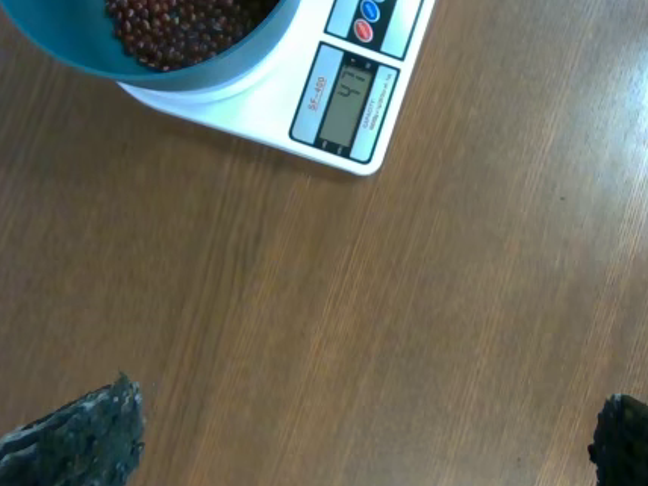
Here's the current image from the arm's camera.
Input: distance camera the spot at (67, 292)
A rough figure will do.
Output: 0.36 m
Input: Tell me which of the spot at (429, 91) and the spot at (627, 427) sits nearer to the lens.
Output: The spot at (627, 427)
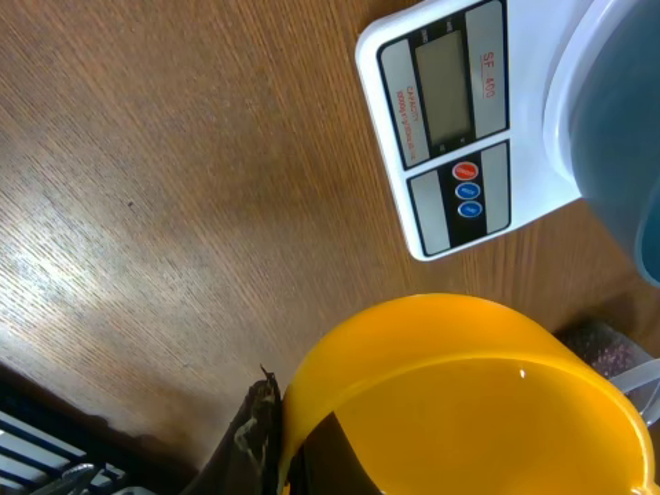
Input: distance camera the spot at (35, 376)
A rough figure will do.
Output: 0.26 m
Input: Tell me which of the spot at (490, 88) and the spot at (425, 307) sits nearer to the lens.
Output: The spot at (425, 307)
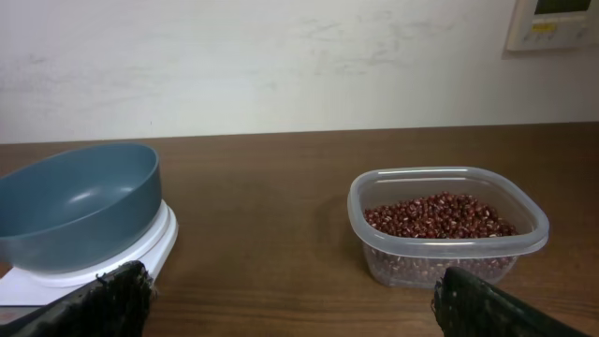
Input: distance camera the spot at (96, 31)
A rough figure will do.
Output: 0.55 m
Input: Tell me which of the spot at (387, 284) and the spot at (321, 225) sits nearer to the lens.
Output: The spot at (387, 284)
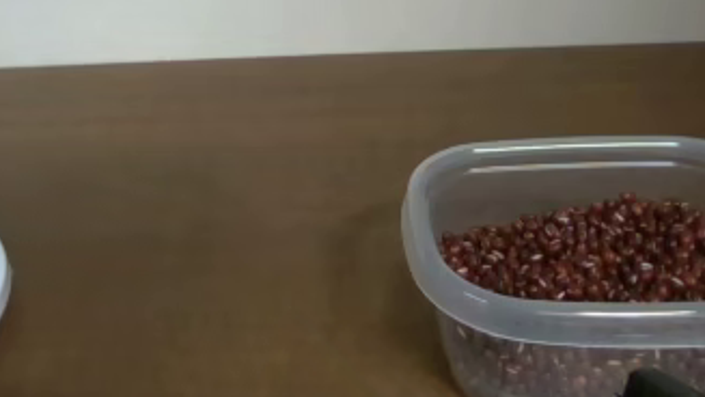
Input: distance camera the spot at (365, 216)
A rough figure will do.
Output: 0.42 m
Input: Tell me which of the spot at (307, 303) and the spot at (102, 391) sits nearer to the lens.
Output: The spot at (102, 391)
